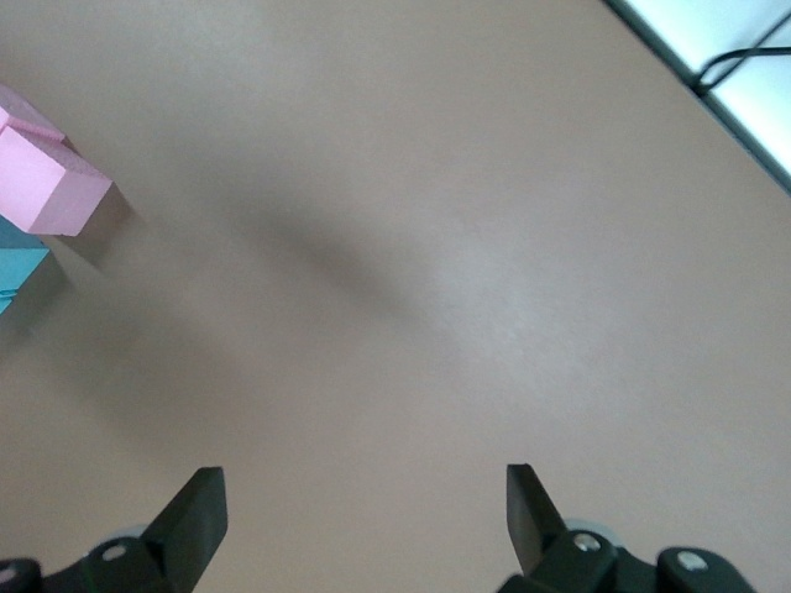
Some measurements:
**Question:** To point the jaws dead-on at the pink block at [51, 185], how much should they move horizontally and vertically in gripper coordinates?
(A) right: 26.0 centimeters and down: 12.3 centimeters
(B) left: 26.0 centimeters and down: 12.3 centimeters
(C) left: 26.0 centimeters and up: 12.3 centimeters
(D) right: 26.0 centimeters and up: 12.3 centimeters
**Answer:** C

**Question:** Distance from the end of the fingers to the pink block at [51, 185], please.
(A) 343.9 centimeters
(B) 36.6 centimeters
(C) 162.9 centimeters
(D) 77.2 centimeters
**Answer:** B

